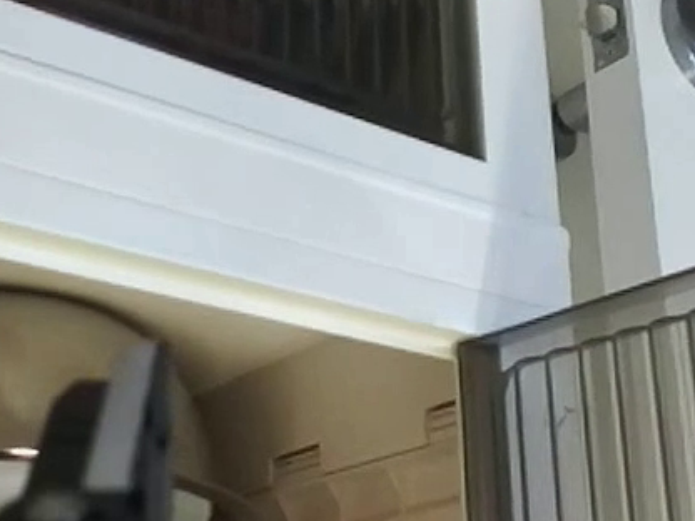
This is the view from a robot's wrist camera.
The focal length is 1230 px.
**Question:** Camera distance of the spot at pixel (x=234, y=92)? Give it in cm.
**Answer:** 34.5 centimetres

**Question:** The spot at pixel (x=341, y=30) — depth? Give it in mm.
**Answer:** 387 millimetres

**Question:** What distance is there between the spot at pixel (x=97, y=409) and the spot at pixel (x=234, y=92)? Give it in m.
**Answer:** 0.215 metres

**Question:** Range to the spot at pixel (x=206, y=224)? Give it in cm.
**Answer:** 32.5 centimetres

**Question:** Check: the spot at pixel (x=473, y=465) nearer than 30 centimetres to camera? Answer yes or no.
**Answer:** No

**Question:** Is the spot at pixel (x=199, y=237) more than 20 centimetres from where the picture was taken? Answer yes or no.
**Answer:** Yes

